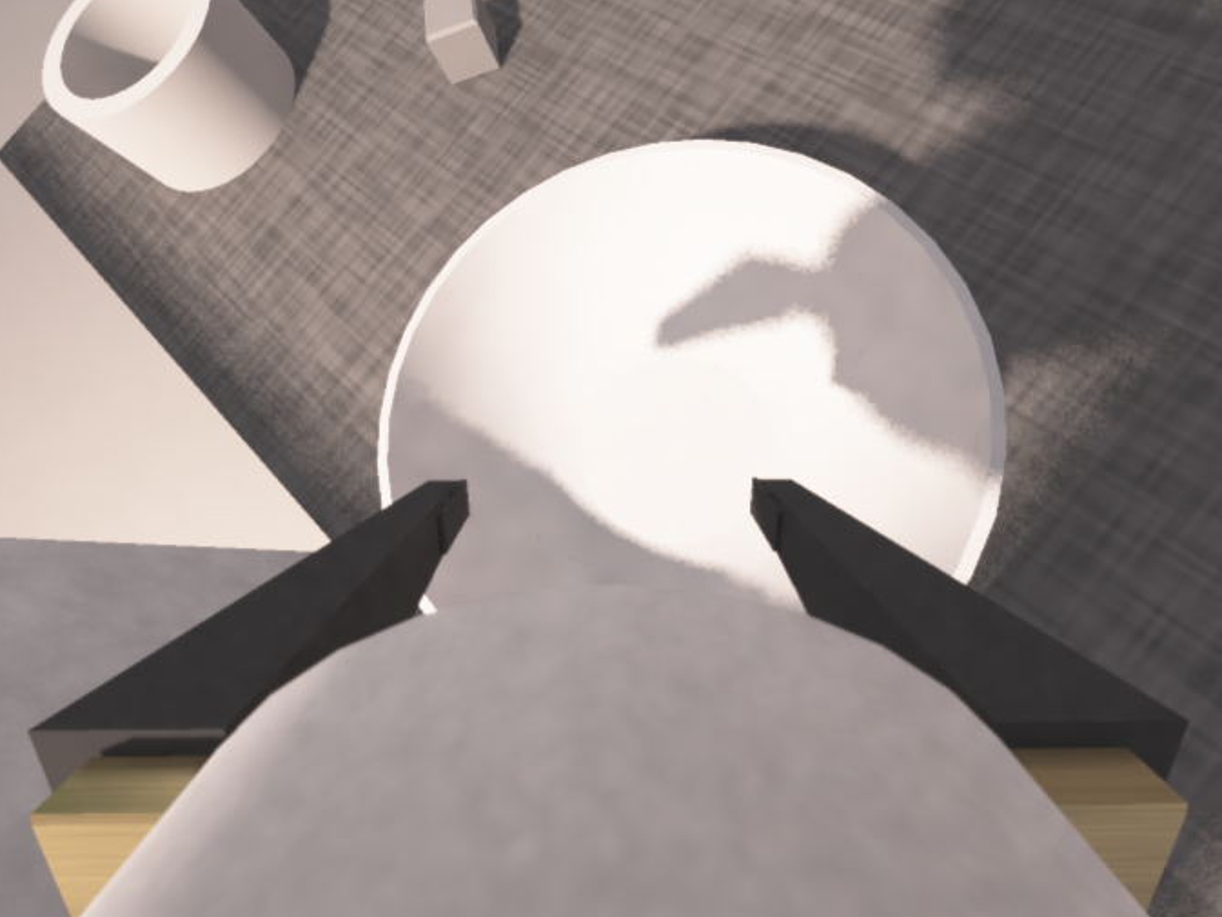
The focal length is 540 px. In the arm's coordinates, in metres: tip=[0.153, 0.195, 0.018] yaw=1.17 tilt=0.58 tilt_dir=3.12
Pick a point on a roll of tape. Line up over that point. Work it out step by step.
Roll of tape: pixel (191, 93)
Spot straight below the gripper: (658, 522)
Offset right in the image: about -0.201 m
Offset up in the image: about 0.196 m
Image right, in the arm's axes = (cos(yaw), sin(yaw)) = (cos(1.17), sin(1.17)) = (0.390, 0.921)
Image up, in the arm's axes = (-sin(yaw), cos(yaw)) = (-0.921, 0.390)
Move = offset right * image right + offset up * image up = -0.201 * (0.390, 0.921) + 0.196 * (-0.921, 0.390) = (-0.259, -0.109) m
Target = tip + move = (0.153, 0.195) + (-0.259, -0.109) = (-0.106, 0.086) m
Distance to move = sqrt((-0.259)^2 + (-0.109)^2) = 0.281 m
Lined up before moving (within 0.02 m)? 0.281 >= 0.02, so no
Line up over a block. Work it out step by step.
Block: pixel (462, 33)
Spot straight below the gripper: (658, 522)
Offset right in the image: about -0.077 m
Offset up in the image: about 0.213 m
Image right, in the arm's axes = (cos(yaw), sin(yaw)) = (cos(1.17), sin(1.17)) = (0.390, 0.921)
Image up, in the arm's axes = (-sin(yaw), cos(yaw)) = (-0.921, 0.390)
Move = offset right * image right + offset up * image up = -0.077 * (0.390, 0.921) + 0.213 * (-0.921, 0.390) = (-0.226, 0.012) m
Target = tip + move = (0.153, 0.195) + (-0.226, 0.012) = (-0.073, 0.207) m
Distance to move = sqrt((-0.226)^2 + 0.012^2) = 0.226 m
Lined up before moving (within 0.02 m)? 0.226 >= 0.02, so no
